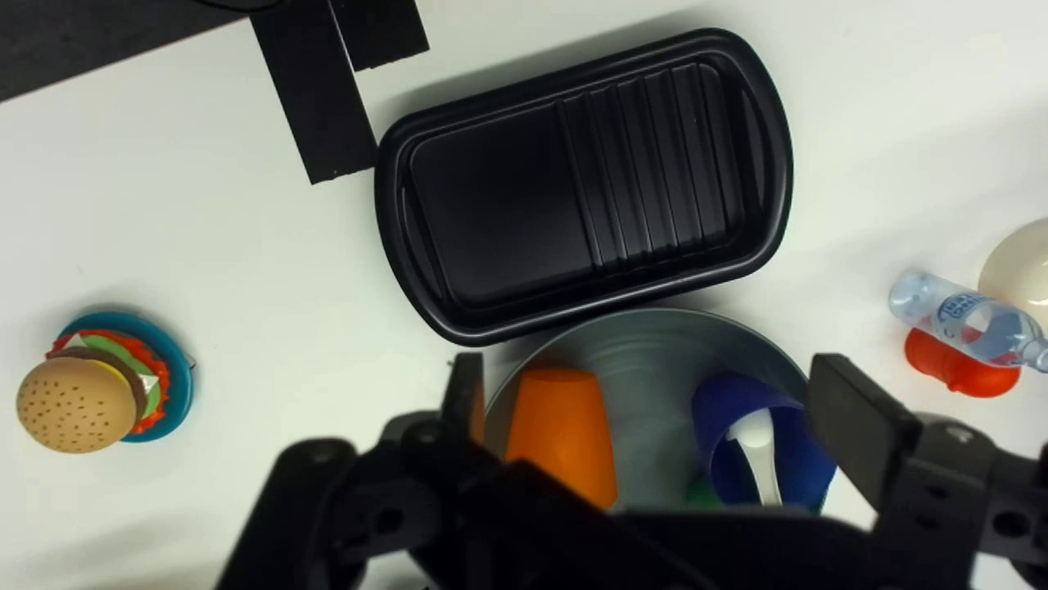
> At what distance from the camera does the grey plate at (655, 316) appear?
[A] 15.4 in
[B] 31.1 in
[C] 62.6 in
[A]
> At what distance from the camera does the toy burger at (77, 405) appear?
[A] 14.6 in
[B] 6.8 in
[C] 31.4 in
[A]
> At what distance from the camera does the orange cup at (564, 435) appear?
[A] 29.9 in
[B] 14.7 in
[B]
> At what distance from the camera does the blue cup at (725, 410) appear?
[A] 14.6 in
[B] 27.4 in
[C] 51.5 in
[A]
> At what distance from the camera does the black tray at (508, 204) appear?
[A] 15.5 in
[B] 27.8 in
[A]
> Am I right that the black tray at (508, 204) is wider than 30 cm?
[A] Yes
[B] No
[B]
